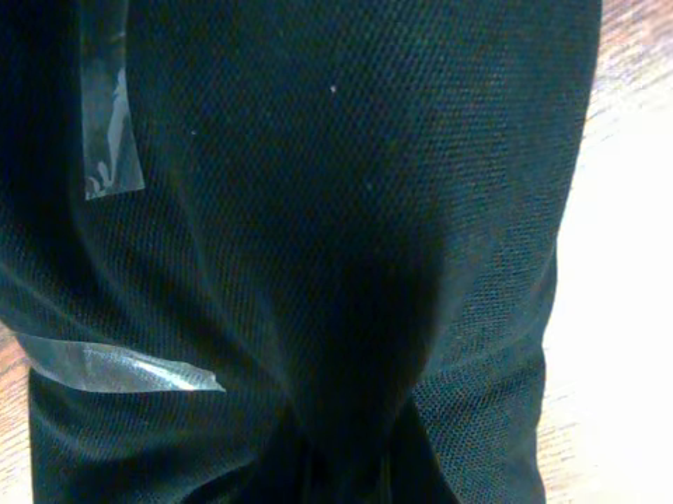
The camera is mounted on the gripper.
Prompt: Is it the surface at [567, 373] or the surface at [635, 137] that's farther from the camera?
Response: The surface at [567, 373]

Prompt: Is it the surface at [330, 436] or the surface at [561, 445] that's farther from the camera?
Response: The surface at [561, 445]

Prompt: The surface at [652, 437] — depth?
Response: 13.6 cm

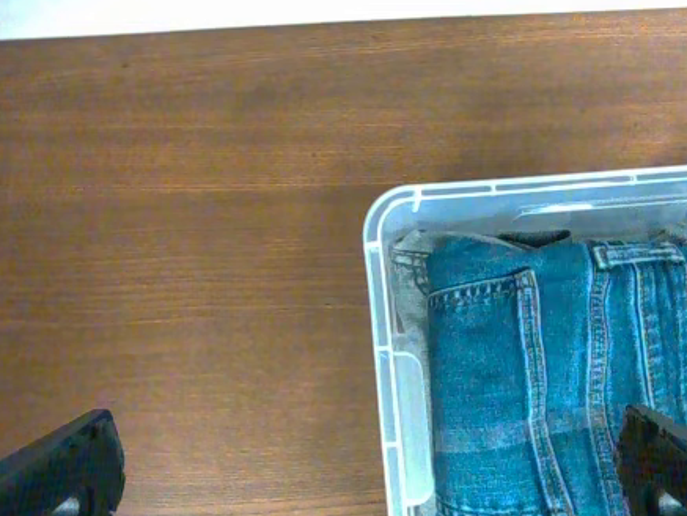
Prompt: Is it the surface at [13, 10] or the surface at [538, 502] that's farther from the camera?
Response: The surface at [13, 10]

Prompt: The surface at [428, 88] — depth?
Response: 44.0 cm

